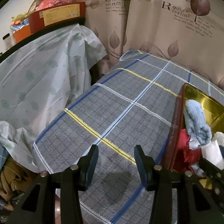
How do the pale plastic sheet near (40, 77) and the blue towel near (197, 120) compare, which is closer to the camera?
Answer: I'd say the blue towel.
Could you tell me how far apart the pale plastic sheet near (40, 77) and the blue towel near (197, 120) really are? Measure in inches.
Answer: Close to 26.3 in.
When you look at this photo, can you tell me which of the two, the point at (86, 179) or the point at (107, 142), is positioned farther away from the camera that took it?
Answer: The point at (107, 142) is deeper.
How far is the point at (180, 156) to the point at (133, 45)? Measure in inches.
Answer: Estimated: 19.1 in.
I'm wondering how far the point at (165, 49) is from the point at (151, 159). Measure in inches.
Answer: approx 20.0 in
What is the depth value of the point at (121, 182)? Measure in inches.
Answer: That's 5.3 in.
Can you tell how far the point at (133, 45) is from the camera? Measure in inches.
Answer: Roughly 16.7 in from the viewpoint.
